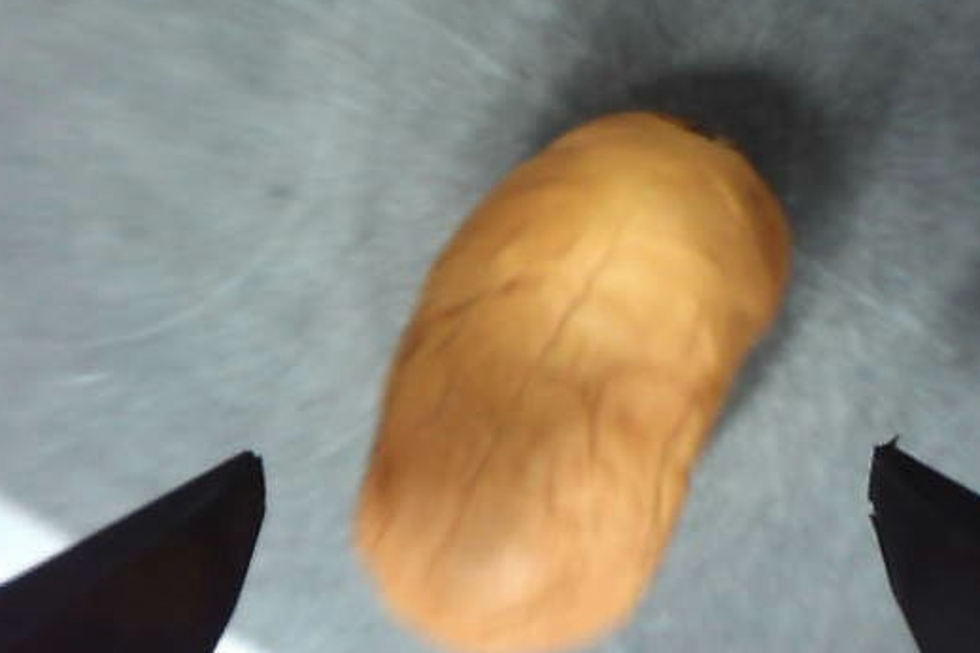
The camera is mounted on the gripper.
1. What width must the gripper clear to close on the potato at (595, 304)? (in centimeters) A rough figure will do. Leave out the unit.
5
2. What's the depth to the potato at (595, 304)? (in centimeters) A rough figure will do. Leave out the unit.
11
3. Work out how long the potato at (595, 304) is. (in centimeters) A rough figure will do. Leave out the unit.
8
